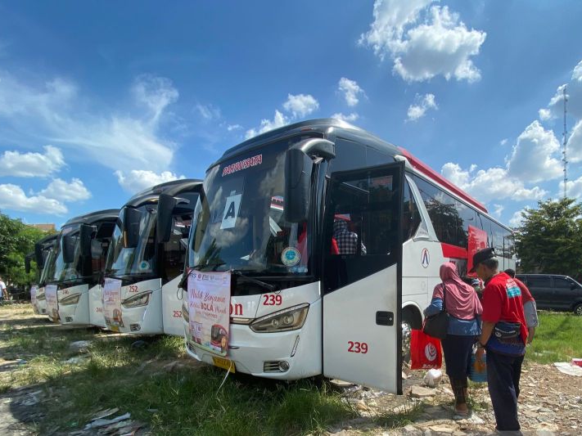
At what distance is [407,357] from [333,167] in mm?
3210

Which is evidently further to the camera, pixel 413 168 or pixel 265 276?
pixel 413 168

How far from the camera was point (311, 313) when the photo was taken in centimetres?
407

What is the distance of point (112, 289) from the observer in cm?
792

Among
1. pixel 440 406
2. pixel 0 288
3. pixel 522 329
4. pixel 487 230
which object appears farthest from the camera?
pixel 0 288

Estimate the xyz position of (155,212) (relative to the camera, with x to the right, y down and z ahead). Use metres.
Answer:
(-2.76, -0.12, 7.92)

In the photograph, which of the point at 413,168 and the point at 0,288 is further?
the point at 0,288

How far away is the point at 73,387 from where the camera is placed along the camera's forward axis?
559cm

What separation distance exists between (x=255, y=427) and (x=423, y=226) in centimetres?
377

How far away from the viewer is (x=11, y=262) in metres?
27.3

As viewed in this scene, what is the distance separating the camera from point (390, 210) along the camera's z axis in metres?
4.00

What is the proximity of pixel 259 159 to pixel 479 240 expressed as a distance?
6.67 metres

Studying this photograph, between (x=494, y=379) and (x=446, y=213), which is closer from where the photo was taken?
(x=494, y=379)

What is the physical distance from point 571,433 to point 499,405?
3.26 feet

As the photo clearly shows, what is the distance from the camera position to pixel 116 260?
831 centimetres

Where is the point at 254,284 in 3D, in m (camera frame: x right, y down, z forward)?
(-0.38, 0.71, 4.14)

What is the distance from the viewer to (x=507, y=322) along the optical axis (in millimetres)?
3516

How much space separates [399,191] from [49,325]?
13447 millimetres

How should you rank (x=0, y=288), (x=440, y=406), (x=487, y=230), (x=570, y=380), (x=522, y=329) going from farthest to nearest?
(x=0, y=288) > (x=487, y=230) > (x=570, y=380) > (x=440, y=406) > (x=522, y=329)

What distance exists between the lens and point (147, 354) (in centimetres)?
745

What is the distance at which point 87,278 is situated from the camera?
10.2 metres

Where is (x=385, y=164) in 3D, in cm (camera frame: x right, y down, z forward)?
(100, -56, 405)

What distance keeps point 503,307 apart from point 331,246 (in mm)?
1759
